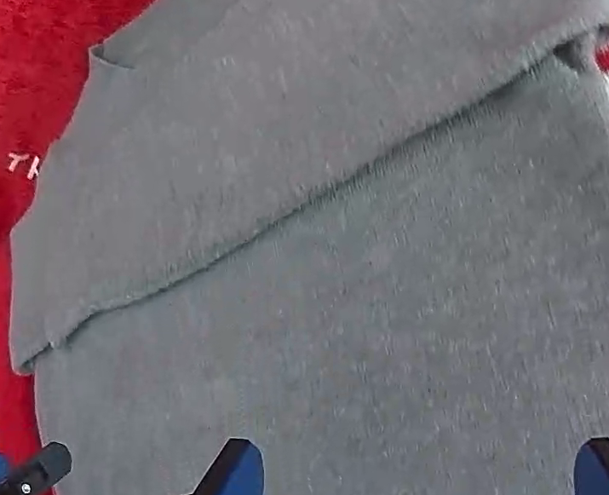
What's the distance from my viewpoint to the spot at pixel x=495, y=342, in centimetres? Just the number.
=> 14.9
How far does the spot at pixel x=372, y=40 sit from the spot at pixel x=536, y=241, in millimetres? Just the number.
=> 107
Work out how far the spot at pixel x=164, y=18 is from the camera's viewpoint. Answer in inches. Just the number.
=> 13.3
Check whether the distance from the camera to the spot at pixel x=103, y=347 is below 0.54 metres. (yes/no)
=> Yes
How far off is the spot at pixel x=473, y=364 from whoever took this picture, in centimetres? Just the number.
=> 15.2
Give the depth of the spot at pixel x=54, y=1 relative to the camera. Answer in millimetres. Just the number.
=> 330
